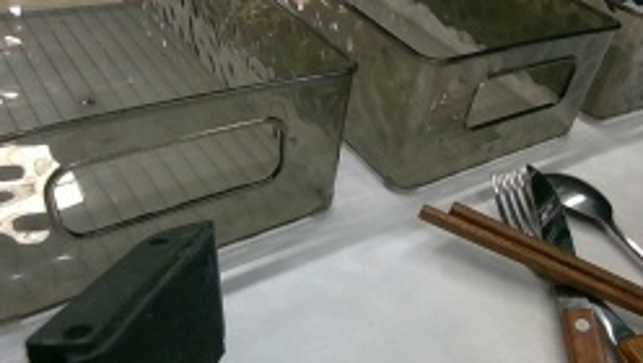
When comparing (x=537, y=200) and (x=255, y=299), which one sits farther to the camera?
(x=537, y=200)

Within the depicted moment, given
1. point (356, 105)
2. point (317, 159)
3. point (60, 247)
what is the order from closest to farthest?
point (60, 247)
point (317, 159)
point (356, 105)

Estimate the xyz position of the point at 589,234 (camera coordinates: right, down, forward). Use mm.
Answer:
(141, 28, 279)

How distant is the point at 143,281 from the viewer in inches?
2.84

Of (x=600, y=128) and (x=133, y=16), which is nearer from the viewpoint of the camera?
(x=600, y=128)

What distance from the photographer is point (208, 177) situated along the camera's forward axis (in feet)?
0.930

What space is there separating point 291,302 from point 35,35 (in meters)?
0.258

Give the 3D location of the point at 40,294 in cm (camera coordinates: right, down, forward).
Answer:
(-9.7, 4.0, 20.7)

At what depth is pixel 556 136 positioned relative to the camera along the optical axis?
13.56 inches

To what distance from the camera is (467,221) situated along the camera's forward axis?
0.827ft

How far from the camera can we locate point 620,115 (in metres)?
0.384

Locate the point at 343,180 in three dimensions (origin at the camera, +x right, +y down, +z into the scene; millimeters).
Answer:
(12, 0, 295)

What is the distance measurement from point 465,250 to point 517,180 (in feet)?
0.216

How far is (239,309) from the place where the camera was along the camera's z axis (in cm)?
22.4

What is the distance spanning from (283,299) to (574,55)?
0.675 ft

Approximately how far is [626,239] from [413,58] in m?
0.146

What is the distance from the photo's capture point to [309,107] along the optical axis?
8.85 inches

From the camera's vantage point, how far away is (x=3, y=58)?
34.8cm

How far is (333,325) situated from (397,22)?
0.313m

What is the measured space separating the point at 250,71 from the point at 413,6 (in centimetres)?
21.2

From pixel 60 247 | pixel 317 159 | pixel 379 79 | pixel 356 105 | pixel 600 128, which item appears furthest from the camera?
pixel 600 128

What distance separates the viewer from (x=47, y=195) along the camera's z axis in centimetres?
18.7
